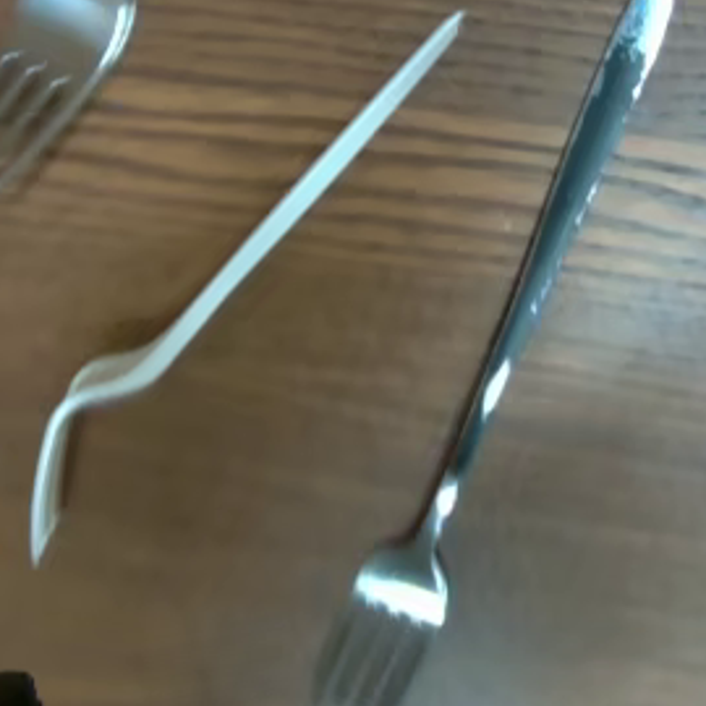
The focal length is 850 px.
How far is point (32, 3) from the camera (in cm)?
20.4
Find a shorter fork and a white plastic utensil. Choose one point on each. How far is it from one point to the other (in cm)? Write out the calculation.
Shorter fork: at (19, 108), depth ~ 20.9 cm
White plastic utensil: at (118, 375), depth ~ 21.9 cm
Offset across the image ~ 6.9 cm
Depth offset = 21.9 - 20.9 = 1.0 cm
Straight-line distance = sqrt(offset across the image**2 + depth offset**2) = sqrt(6.9**2 + 1.0**2) = 7.0 cm
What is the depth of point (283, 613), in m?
0.228
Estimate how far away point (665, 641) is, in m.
0.223
